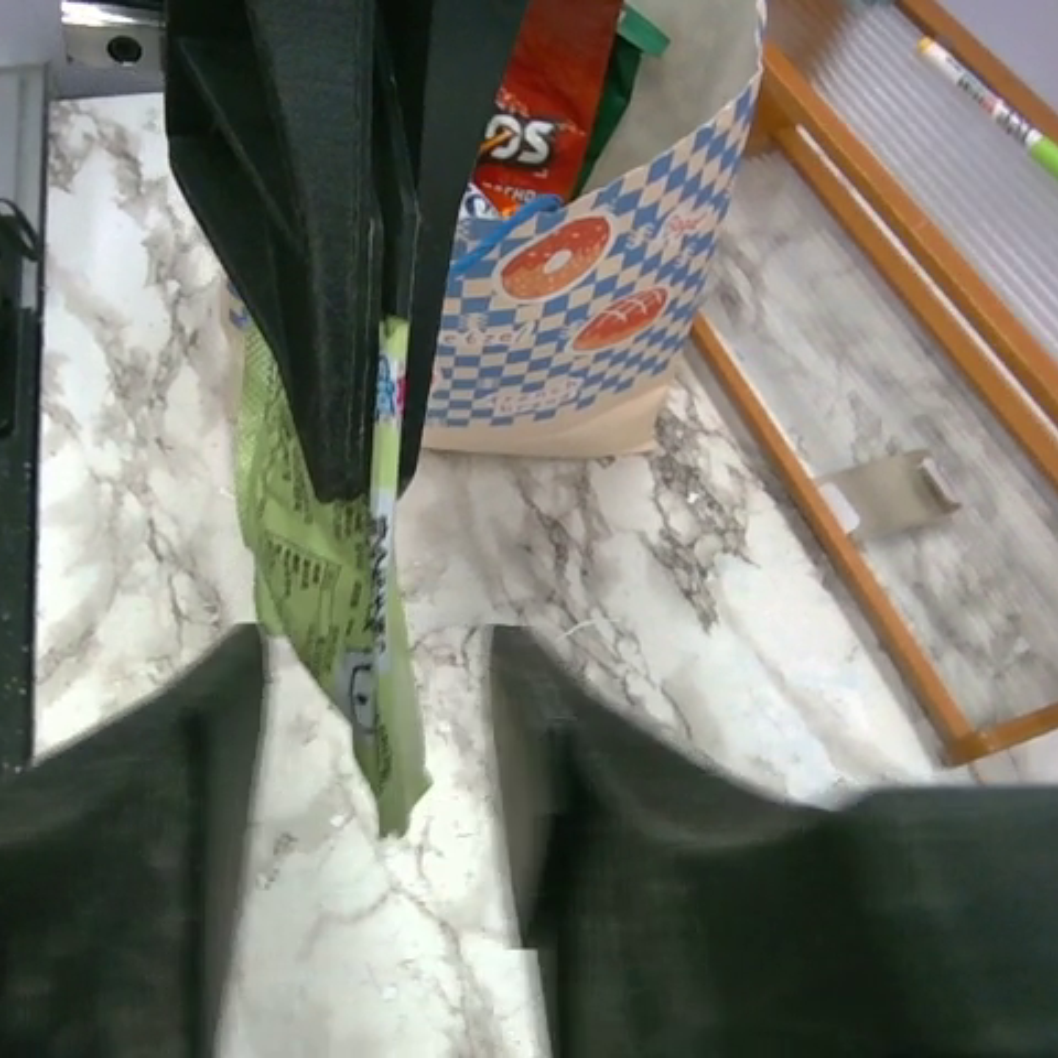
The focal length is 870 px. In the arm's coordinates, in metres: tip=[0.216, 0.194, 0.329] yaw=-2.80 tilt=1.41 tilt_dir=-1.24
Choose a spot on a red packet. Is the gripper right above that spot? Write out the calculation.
Red packet: pixel (549, 98)
Spot straight below the gripper: (378, 639)
Offset right in the image ≈ 0.097 m
Offset up in the image ≈ 0.404 m
Image right, in the arm's axes = (cos(yaw), sin(yaw)) = (cos(-2.80), sin(-2.80)) = (-0.942, -0.335)
Image up, in the arm's axes = (-sin(yaw), cos(yaw)) = (0.335, -0.942)
Move = offset right * image right + offset up * image up = 0.097 * (-0.942, -0.335) + 0.404 * (0.335, -0.942) = (0.044, -0.413) m
Goal = tip + move = (0.216, 0.194) + (0.044, -0.413) = (0.260, -0.219) m
Distance to move = sqrt(0.044^2 + (-0.413)^2) = 0.415 m
Lined up (within 0.02 m)? 0.415 >= 0.02, so no
